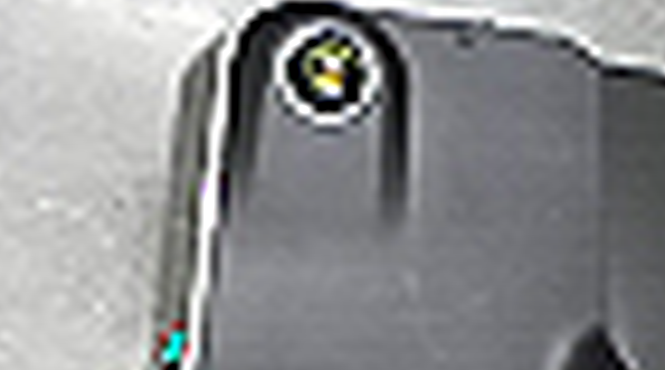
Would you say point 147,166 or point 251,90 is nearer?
point 251,90

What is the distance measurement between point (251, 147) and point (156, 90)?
0.332 metres

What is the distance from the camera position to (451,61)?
1.689 ft

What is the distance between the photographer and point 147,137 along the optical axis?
781mm

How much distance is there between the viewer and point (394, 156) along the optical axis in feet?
1.608

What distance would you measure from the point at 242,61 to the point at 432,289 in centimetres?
16.1

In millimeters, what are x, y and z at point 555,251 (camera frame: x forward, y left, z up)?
(484, -128, -38)

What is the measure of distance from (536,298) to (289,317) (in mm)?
136

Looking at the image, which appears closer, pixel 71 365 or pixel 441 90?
pixel 441 90

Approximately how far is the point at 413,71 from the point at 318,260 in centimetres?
12.6

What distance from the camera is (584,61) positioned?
53.2cm

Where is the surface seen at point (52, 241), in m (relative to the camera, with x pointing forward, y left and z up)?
(0.755, 0.219, -0.048)

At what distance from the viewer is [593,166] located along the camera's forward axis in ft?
1.665

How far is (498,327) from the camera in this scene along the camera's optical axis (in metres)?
0.464

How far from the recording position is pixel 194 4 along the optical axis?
31.88 inches

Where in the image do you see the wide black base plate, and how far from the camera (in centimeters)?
[422, 260], 47.3 centimeters

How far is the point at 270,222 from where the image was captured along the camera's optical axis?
18.50 inches

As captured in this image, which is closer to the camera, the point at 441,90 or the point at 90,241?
the point at 441,90
